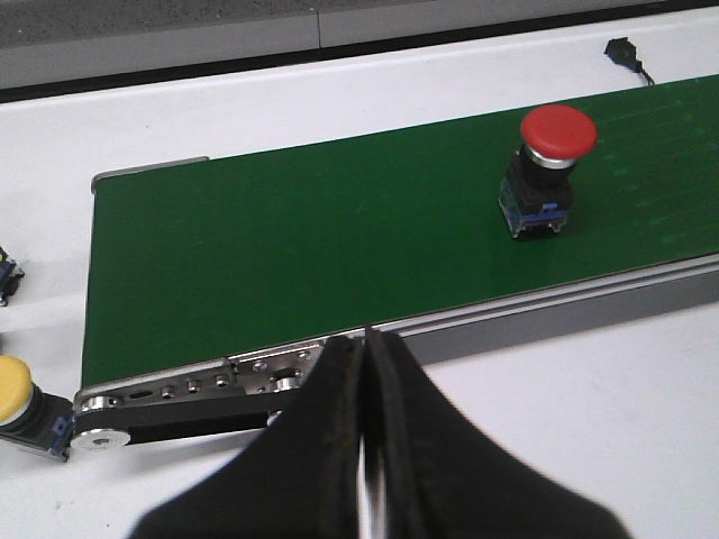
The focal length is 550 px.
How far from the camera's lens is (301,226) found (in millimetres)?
349

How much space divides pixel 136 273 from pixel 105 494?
0.13 meters

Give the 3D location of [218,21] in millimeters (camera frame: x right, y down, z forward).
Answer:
(-128, -201, 501)

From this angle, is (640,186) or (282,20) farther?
(282,20)

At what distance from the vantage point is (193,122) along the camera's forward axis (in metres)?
0.50

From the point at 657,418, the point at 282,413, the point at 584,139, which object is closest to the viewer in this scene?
the point at 282,413

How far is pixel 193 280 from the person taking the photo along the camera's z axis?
0.33 meters

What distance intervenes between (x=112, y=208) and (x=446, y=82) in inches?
12.84

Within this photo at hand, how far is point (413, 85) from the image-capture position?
0.53m

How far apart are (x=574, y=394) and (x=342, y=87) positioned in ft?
1.12

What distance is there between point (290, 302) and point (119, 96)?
1.076 ft

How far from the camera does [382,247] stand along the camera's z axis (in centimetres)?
33.8

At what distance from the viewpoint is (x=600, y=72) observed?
0.54m

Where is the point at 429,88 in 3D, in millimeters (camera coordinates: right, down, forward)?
(66, -149, 527)

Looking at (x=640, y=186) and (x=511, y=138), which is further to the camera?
(x=511, y=138)

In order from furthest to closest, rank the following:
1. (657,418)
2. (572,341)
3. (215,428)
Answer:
(572,341) > (657,418) > (215,428)

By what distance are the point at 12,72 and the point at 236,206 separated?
0.31 m

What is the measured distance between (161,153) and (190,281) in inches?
7.81

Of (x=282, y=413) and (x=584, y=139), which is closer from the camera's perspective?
(x=282, y=413)

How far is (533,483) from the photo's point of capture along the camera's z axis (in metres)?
0.07

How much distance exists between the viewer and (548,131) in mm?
281

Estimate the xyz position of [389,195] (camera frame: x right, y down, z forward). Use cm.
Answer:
(1.9, -3.2, 36.2)

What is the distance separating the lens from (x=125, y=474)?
329mm
